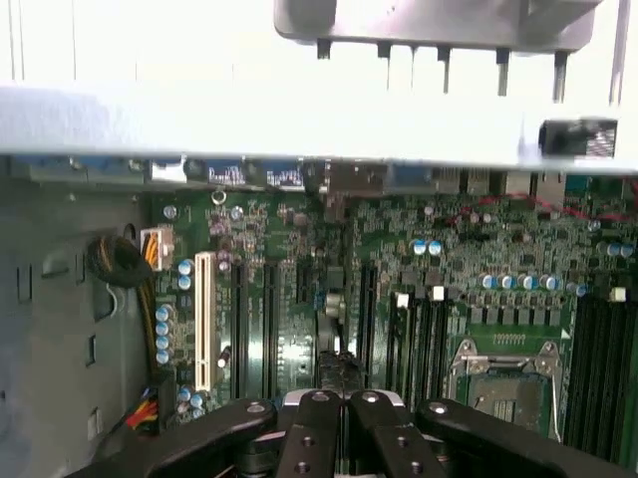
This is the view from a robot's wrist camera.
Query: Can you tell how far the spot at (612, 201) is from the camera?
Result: 9.8 inches
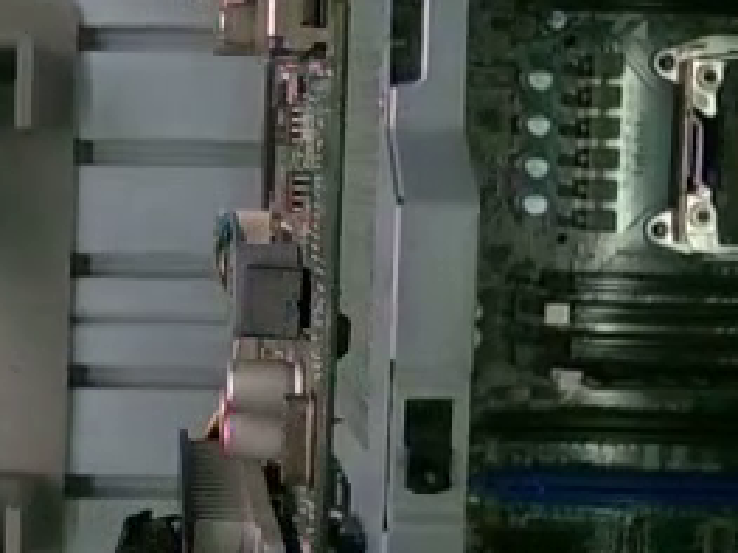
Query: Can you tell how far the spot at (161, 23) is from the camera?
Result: 14.9 inches
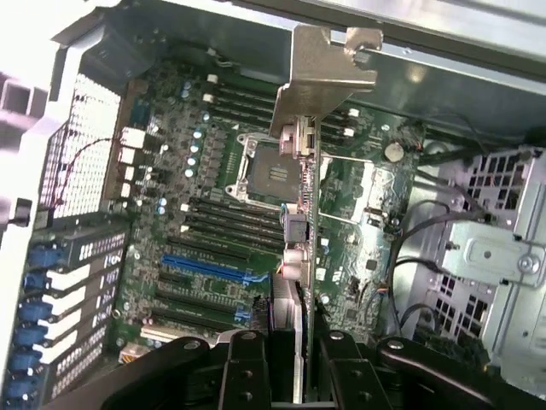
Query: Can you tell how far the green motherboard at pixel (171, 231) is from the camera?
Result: 14.3 inches
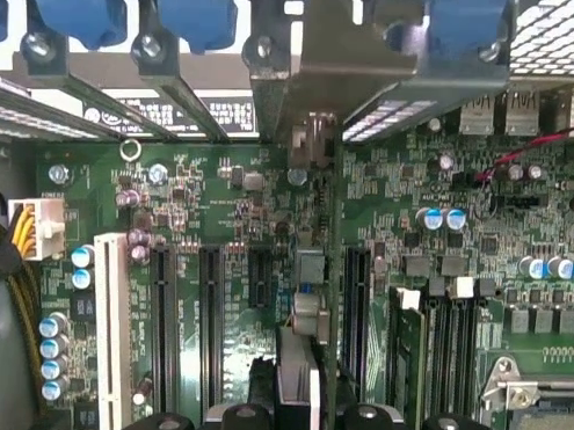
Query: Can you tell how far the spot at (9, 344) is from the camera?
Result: 7.1 inches
